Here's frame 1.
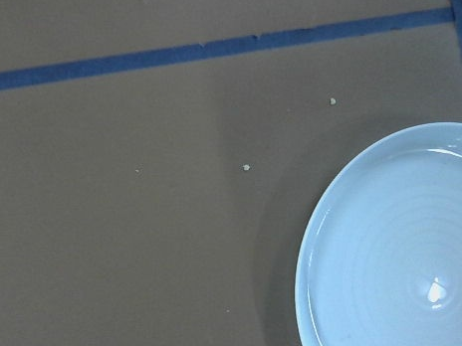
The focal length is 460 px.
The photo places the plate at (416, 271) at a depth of 283 mm.
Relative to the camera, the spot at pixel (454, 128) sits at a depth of 279 mm.
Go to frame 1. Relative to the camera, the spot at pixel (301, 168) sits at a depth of 272 mm.
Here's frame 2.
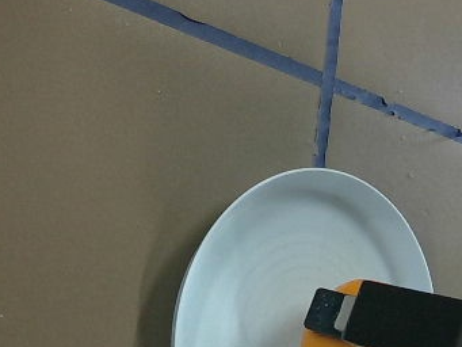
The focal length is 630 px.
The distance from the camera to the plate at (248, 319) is 342 mm.
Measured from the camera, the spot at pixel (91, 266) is 303 mm away.
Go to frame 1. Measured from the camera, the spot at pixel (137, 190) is 251 mm away.
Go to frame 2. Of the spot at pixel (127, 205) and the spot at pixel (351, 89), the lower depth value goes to the spot at pixel (127, 205).
